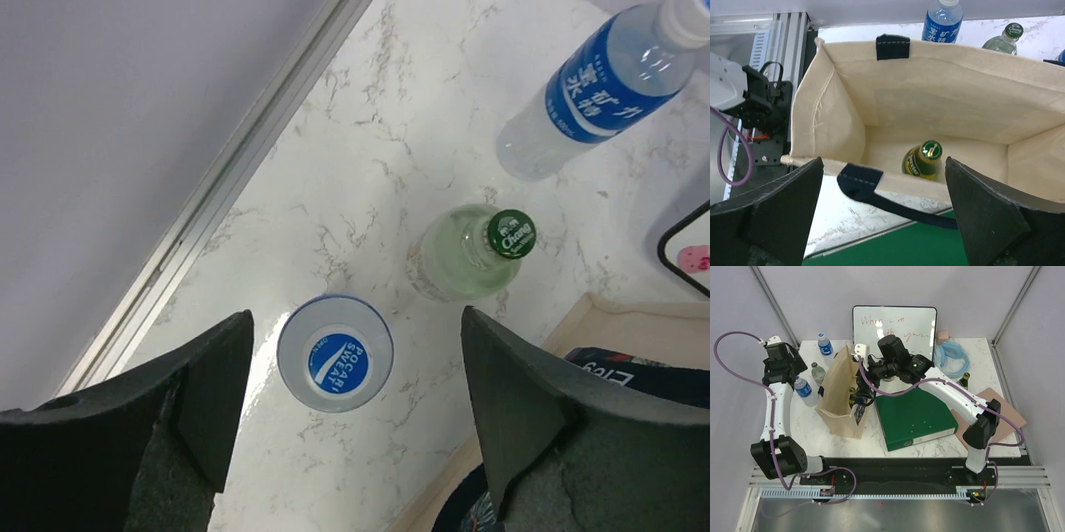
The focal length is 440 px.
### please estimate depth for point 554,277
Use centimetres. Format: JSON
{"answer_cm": 40.4}

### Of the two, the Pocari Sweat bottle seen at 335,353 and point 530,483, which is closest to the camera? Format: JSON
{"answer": "point 530,483"}

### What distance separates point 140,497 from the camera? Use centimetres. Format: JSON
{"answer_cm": 7.4}

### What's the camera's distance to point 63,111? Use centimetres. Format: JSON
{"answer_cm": 23.3}

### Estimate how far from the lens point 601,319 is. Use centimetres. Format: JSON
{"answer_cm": 37.6}

